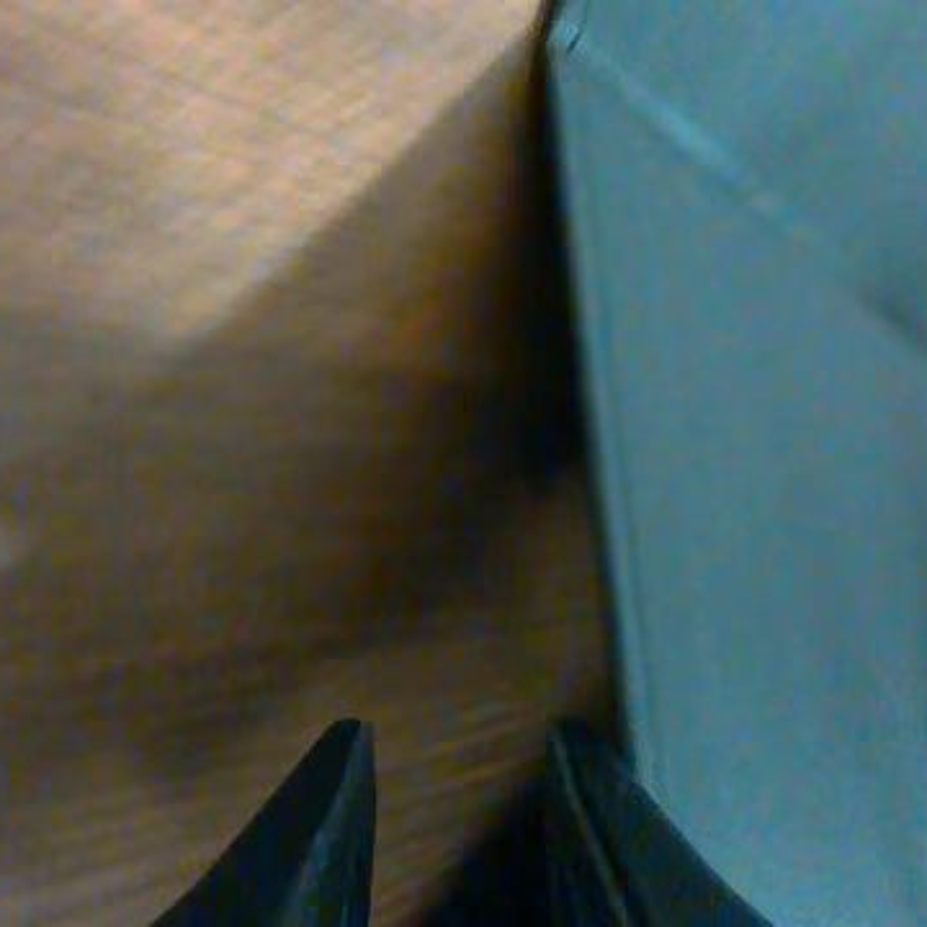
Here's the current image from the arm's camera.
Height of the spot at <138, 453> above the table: 0 centimeters
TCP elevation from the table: 3 centimeters
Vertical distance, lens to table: 8 centimeters
